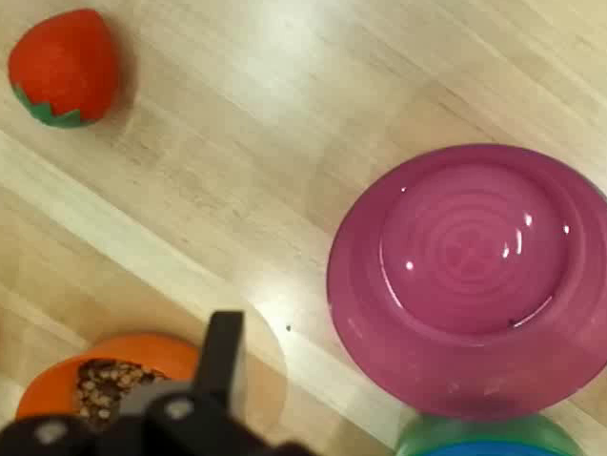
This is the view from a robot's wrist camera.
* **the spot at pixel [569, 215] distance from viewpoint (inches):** 11.6
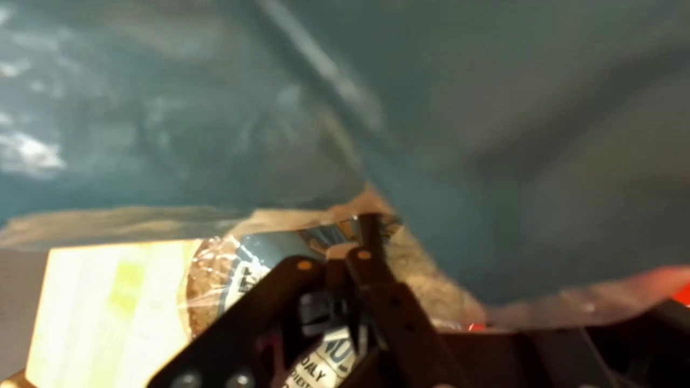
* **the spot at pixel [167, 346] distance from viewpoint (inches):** 13.8
